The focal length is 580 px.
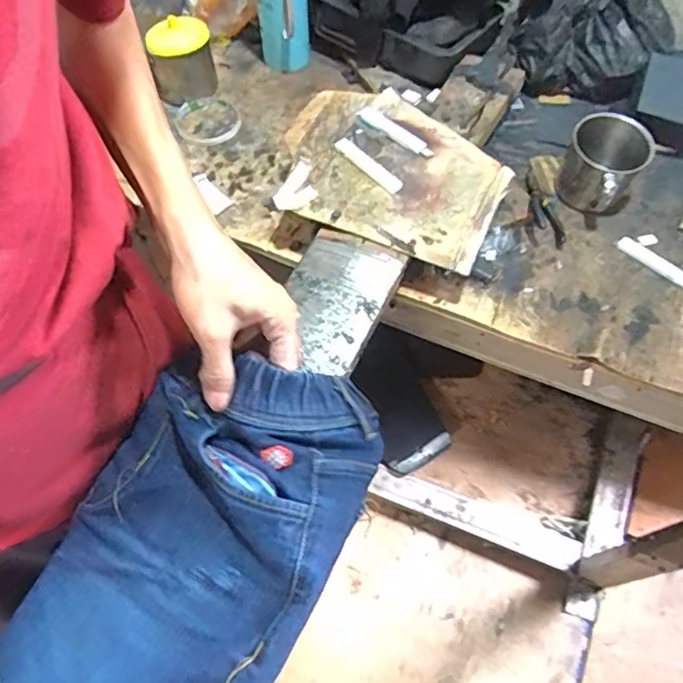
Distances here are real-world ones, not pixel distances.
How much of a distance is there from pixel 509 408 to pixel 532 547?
12.81 inches

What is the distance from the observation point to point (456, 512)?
1.287 m

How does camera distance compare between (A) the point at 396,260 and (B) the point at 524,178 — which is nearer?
(A) the point at 396,260

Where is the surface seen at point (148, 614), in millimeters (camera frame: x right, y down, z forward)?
(-141, 199, 415)

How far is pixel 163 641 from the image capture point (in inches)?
15.98

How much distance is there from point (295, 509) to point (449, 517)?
942 mm

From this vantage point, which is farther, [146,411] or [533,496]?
[533,496]

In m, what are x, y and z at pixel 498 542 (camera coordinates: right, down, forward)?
(0.341, 0.437, 1.252)

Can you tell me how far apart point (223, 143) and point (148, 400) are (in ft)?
1.267

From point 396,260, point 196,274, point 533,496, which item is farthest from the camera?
point 533,496

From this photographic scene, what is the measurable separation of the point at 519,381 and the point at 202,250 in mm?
1173

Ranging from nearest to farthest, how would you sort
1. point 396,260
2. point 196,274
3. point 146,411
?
point 196,274 → point 146,411 → point 396,260

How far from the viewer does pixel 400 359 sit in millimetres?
1420

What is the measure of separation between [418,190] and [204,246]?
0.282m

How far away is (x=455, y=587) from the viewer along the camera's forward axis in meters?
1.248

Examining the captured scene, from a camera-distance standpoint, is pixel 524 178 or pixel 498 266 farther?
pixel 524 178

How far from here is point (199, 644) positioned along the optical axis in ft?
1.319

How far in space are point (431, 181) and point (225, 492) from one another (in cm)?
38.0

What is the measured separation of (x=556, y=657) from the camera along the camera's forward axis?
1.188 m

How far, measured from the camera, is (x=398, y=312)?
65.3 cm

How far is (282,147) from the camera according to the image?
72.6cm

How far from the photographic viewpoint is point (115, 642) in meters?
0.409

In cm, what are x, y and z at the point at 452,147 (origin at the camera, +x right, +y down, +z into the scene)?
(11.9, -20.7, 62.6)
